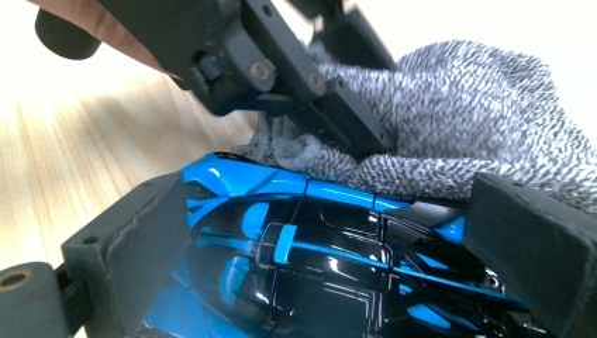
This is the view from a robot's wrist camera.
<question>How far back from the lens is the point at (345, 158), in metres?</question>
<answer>0.111 m.</answer>
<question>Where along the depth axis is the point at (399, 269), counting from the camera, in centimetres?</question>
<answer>It's roughly 7.9 cm from the lens.</answer>
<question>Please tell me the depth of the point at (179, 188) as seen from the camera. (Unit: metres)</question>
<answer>It's 0.076 m away.</answer>
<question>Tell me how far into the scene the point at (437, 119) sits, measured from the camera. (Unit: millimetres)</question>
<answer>It's roughly 107 mm from the lens.</answer>
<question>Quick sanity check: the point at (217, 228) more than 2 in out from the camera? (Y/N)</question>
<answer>Y</answer>
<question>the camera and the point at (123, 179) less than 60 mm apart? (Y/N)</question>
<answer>N</answer>
